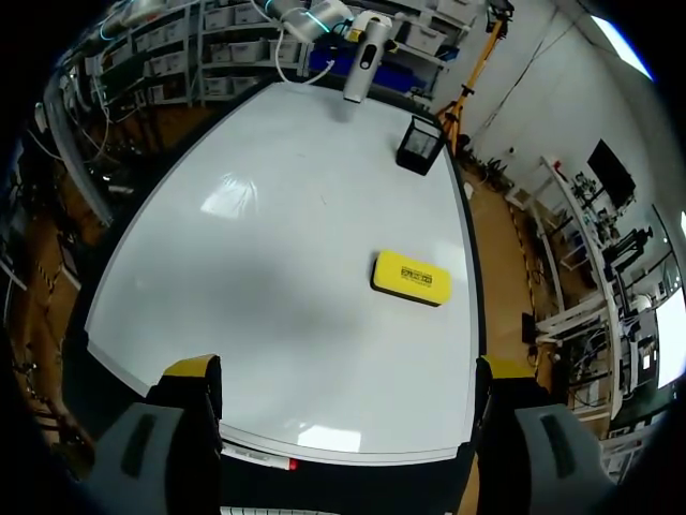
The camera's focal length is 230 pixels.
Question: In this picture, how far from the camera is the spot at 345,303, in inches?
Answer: Maybe 10.8 in.

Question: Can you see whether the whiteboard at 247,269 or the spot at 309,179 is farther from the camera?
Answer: My answer is the spot at 309,179.

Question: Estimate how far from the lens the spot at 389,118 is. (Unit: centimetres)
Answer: Around 56.3 cm.

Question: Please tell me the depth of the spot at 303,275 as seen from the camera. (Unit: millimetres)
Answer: About 278 mm.

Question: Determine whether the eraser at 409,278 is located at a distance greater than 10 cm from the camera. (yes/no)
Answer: Yes.

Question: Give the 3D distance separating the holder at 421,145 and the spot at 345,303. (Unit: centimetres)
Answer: Straight line: 33.6 cm.

